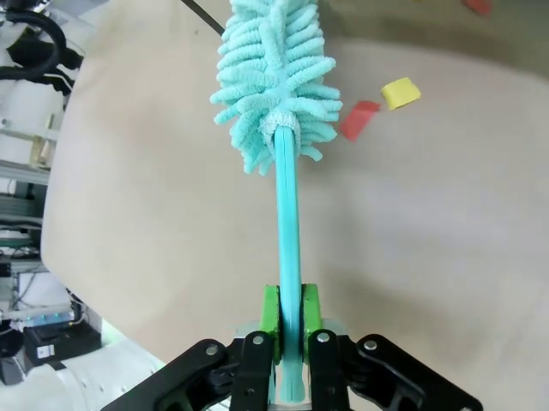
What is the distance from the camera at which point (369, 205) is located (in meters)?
0.26

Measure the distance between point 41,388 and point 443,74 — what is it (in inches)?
26.83

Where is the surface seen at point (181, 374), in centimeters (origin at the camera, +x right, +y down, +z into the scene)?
(-2.5, 4.9, 8.4)

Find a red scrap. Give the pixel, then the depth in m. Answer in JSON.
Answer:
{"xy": [359, 118], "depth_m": 0.270}

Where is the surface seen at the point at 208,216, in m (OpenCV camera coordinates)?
(-0.065, 0.002, 0.350)

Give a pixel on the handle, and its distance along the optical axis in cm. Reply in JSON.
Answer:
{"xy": [287, 215], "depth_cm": 13.5}

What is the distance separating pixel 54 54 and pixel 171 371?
53.9 cm

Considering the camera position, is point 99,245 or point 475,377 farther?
point 99,245

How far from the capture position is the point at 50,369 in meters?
0.41

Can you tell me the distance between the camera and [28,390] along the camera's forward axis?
0.34 metres

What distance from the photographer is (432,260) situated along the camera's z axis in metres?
0.23

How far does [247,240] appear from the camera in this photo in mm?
323

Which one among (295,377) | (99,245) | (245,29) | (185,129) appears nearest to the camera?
(295,377)

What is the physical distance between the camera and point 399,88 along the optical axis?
25.2cm

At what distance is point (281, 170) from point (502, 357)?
251 millimetres

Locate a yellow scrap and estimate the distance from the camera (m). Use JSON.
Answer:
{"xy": [401, 91], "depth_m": 0.251}

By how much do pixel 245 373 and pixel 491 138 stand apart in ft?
0.85

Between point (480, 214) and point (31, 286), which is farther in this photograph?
point (31, 286)

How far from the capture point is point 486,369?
0.20m

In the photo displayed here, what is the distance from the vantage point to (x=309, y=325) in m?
0.11
